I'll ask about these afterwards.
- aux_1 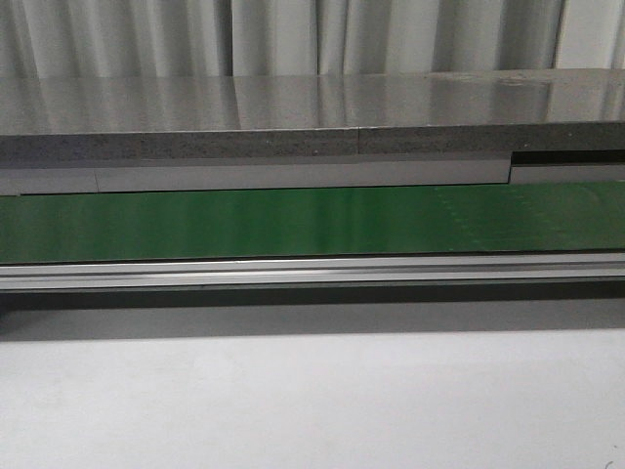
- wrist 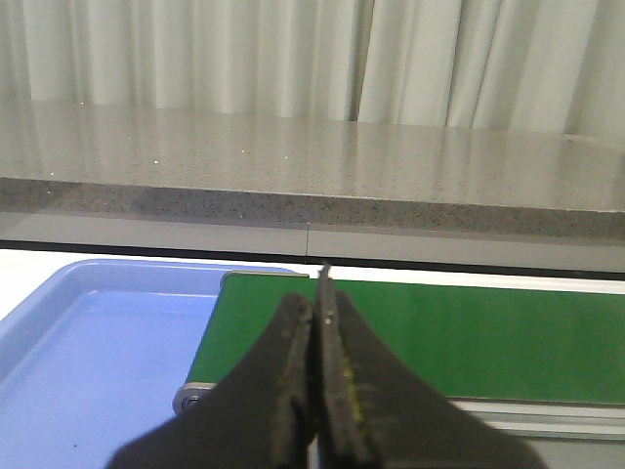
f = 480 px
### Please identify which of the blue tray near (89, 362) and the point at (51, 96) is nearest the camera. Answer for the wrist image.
the blue tray near (89, 362)

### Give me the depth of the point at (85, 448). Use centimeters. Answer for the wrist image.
32.7 centimetres

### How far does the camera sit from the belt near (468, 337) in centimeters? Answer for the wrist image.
36.7 centimetres

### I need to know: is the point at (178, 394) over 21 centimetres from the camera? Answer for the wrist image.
yes

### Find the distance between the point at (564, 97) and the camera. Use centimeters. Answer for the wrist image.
116.8 centimetres

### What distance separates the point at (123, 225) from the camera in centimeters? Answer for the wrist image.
61.0 centimetres

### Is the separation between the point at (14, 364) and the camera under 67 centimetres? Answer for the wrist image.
yes

